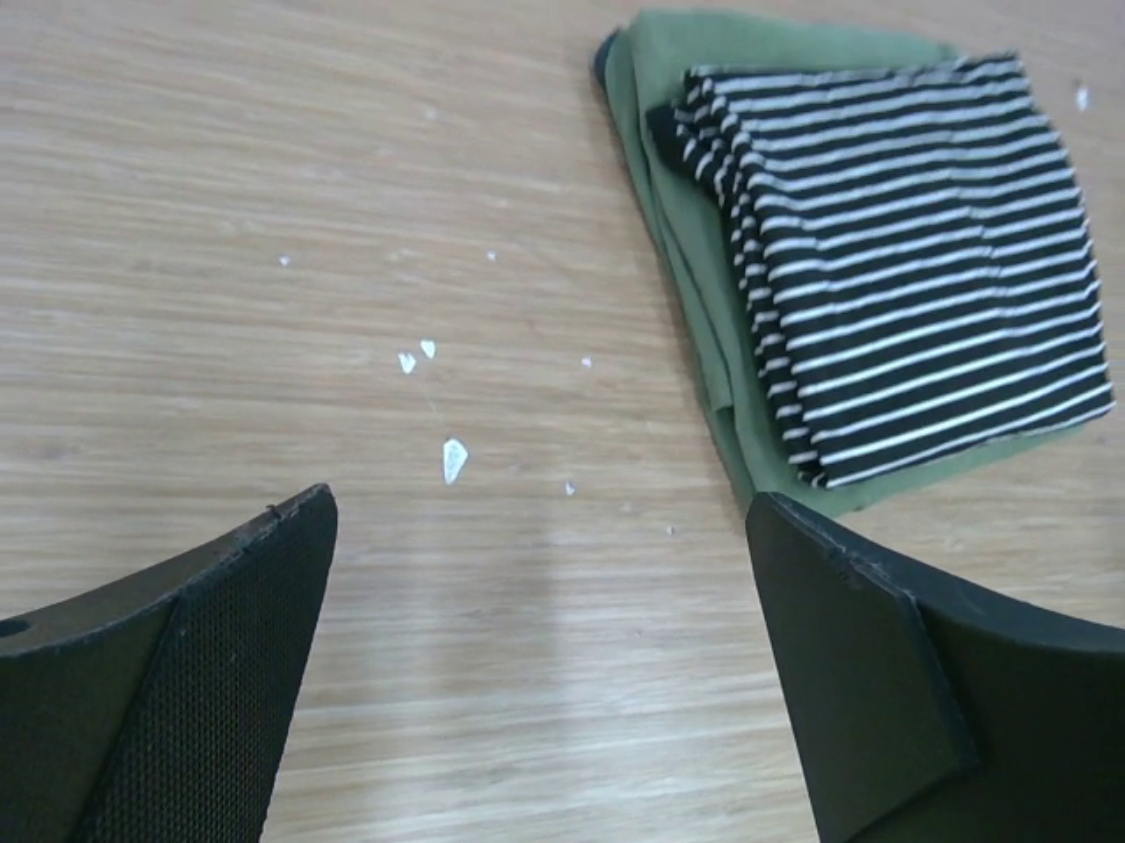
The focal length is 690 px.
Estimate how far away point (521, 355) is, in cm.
28.0
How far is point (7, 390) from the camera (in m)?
0.216
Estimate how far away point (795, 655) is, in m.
0.126
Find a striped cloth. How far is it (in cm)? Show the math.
Position in the image: (911, 253)
Endpoints: (842, 72), (942, 455)
Apparent size = sqrt((942 - 842)^2 + (455 - 72)^2) = 396 px
Actual size ≈ 17.4 cm
Depth = focal length * actual size / apparent size = 690 * 17.4 / 396 = 30.3 cm
